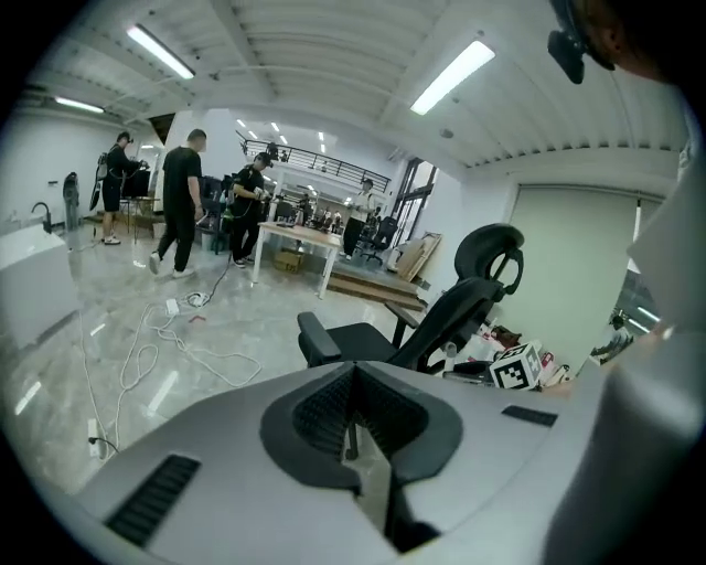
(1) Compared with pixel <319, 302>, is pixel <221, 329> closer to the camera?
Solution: Yep.
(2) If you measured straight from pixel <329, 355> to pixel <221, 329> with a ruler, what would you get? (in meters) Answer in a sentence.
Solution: The straight-line distance between pixel <329, 355> and pixel <221, 329> is 1.22 m.
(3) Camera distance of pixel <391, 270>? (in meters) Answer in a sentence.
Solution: The range from the camera to pixel <391, 270> is 4.27 m.
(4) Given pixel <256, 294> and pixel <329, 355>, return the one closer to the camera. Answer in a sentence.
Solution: When pixel <256, 294> and pixel <329, 355> are compared by distance to the camera, the closer is pixel <329, 355>.
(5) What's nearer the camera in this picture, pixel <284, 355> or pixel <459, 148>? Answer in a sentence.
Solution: Of pixel <459, 148> and pixel <284, 355>, the one nearer the lens is pixel <284, 355>.
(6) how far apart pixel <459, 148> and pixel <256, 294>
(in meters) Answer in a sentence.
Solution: Between pixel <459, 148> and pixel <256, 294>, the distance is 4.00 m.
